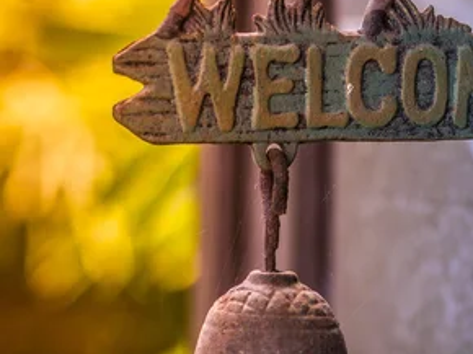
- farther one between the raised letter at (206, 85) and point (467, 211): Point (467, 211).
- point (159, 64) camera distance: 966 mm.
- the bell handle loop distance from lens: 962 mm.
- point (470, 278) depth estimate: 1235 mm.
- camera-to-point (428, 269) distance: 1278 mm.
